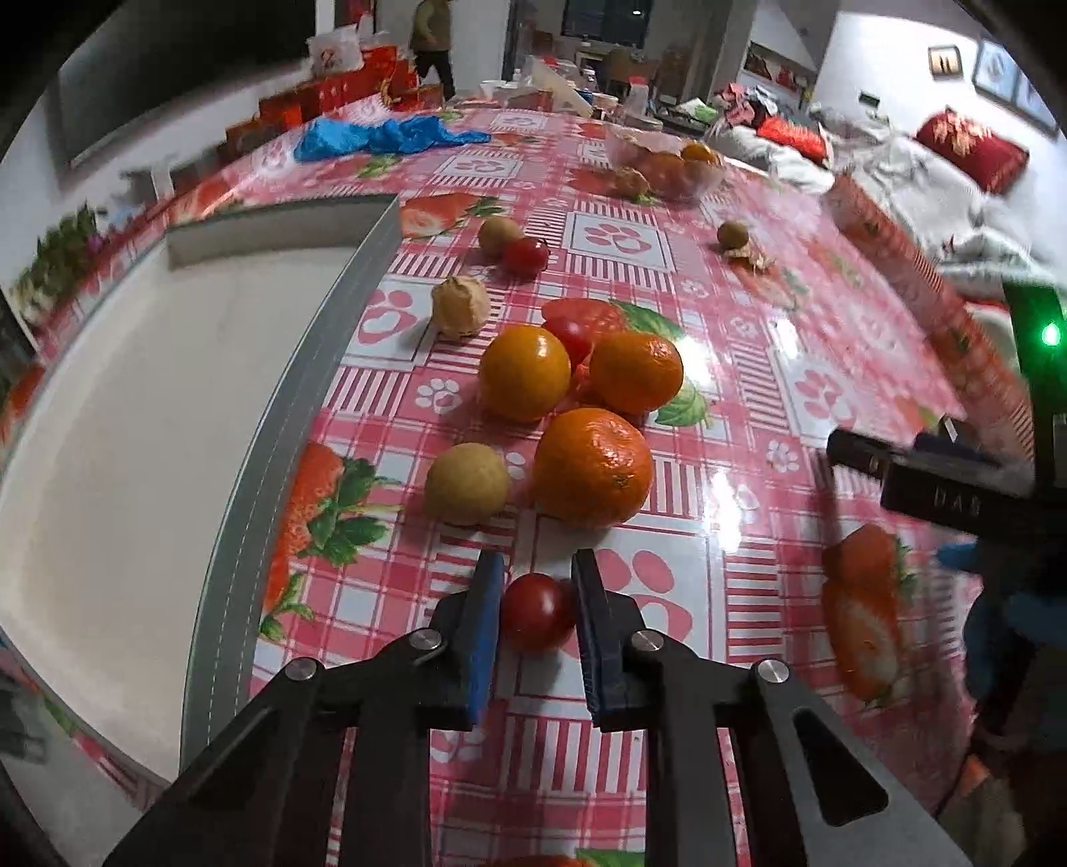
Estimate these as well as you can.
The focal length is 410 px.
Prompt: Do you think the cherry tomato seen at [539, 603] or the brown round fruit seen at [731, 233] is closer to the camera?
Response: The cherry tomato.

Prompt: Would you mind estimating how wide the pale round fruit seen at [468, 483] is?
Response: Roughly 1.0 in.

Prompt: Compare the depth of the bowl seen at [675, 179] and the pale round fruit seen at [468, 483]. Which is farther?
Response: The bowl.

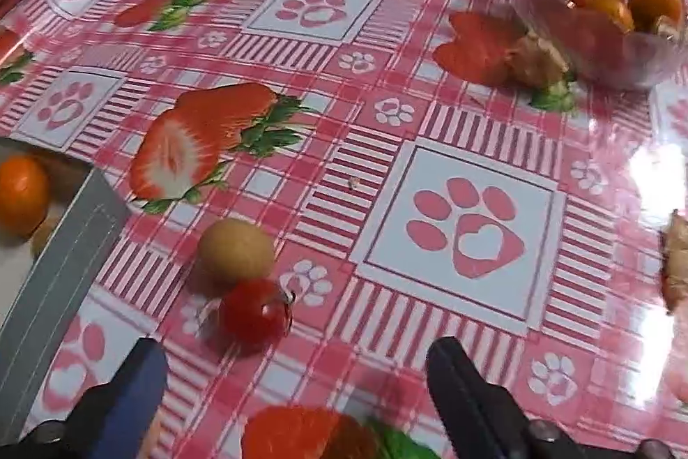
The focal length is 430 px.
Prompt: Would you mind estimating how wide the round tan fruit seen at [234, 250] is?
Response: Roughly 1.1 in.

